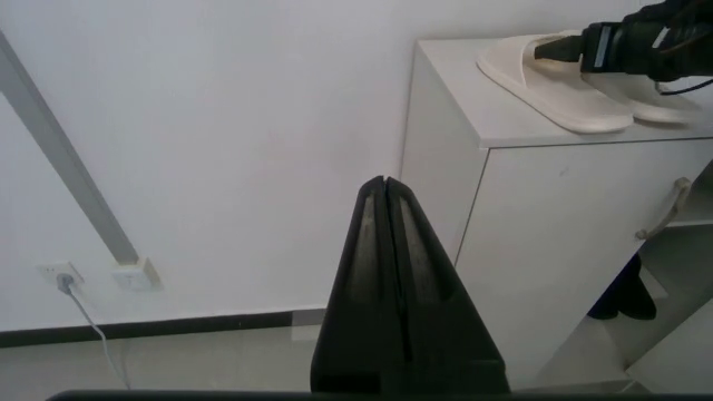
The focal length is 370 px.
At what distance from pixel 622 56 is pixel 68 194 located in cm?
80.1

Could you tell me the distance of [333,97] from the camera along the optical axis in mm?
555

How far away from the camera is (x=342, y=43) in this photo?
504 mm

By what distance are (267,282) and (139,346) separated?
40.3 centimetres

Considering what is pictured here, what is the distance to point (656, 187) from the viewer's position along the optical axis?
0.361 m

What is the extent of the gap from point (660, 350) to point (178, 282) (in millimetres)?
983

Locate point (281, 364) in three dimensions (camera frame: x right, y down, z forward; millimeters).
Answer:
(-184, 397, 906)

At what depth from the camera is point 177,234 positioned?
71.7cm

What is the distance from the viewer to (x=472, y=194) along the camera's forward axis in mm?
333

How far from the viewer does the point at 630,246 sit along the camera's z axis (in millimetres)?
432

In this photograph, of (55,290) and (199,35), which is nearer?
(199,35)

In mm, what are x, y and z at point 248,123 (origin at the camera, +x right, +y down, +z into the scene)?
(-166, -128, 571)

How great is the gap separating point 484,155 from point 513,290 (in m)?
0.233

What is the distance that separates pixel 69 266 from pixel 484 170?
33.36 inches

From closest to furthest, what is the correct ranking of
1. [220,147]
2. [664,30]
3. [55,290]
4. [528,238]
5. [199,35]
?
[664,30], [528,238], [199,35], [220,147], [55,290]

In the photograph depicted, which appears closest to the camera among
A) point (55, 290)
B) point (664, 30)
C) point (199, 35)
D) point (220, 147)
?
point (664, 30)

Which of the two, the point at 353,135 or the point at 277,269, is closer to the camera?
the point at 353,135

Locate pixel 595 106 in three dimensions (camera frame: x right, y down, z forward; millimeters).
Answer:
(218, -90, 329)

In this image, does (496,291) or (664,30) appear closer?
(664,30)

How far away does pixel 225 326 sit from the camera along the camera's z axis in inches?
37.32

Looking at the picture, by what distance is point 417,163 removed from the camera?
53.5cm

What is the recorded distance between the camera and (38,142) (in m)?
0.535

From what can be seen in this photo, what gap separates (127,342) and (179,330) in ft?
0.454
